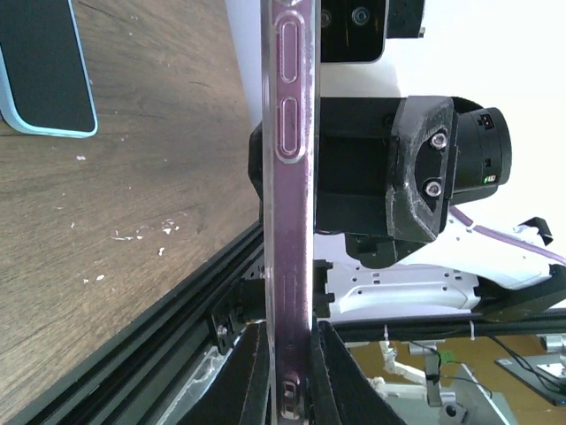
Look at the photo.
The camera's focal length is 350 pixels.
is the point at column 543, row 212 closer than 160 cm to the camera
Reply YES or NO.
Answer:
YES
Which one is more in the foreground, the point at column 416, row 240 or the point at column 254, row 61?
Answer:
the point at column 416, row 240
Does the point at column 174, row 105 or the point at column 455, row 70 sit farther from the camera?
Answer:
the point at column 455, row 70
how far is it the point at column 416, row 240 to the point at column 34, row 363
Answer:
about 26.1 cm
